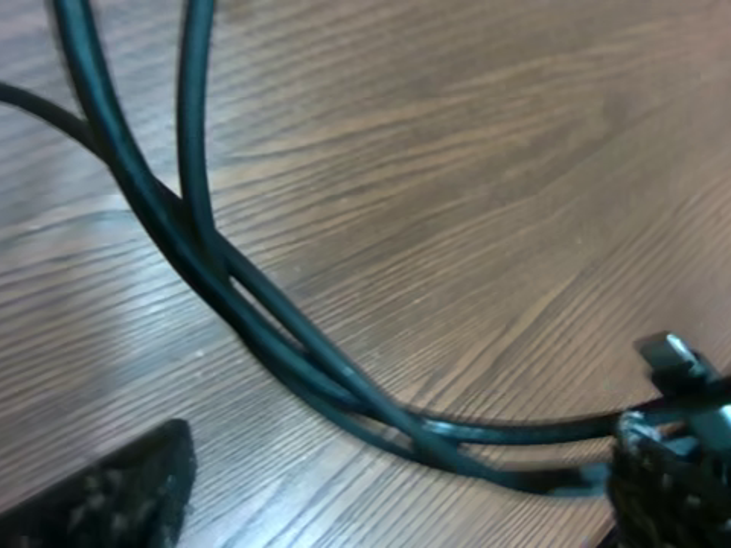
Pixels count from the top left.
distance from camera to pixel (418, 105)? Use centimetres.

About 31.2 cm.

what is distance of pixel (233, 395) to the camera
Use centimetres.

About 25.7 cm.

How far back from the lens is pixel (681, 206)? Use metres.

About 0.445 m.

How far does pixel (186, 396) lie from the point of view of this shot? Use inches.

About 9.7 in.

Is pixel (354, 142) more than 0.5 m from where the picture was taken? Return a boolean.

False

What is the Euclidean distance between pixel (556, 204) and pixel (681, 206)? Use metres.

About 0.173 m.

